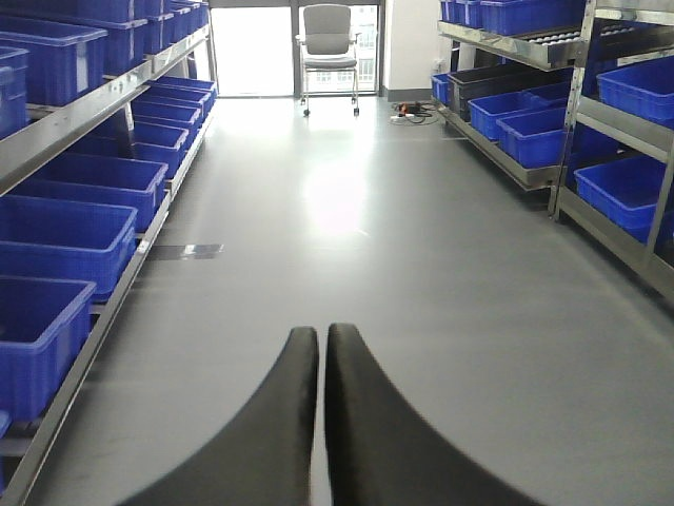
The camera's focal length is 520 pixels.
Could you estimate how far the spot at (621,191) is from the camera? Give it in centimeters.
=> Somewhere near 219.5 cm.
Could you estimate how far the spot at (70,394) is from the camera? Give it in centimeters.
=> Somewhere near 116.4 cm.
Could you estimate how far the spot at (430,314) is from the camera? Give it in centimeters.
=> Somewhere near 178.9 cm.
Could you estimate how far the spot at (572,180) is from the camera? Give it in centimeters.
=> Somewhere near 234.9 cm.
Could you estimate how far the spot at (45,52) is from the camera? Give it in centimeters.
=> Somewhere near 117.5 cm.
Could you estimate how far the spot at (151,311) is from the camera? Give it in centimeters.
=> Somewhere near 183.2 cm.
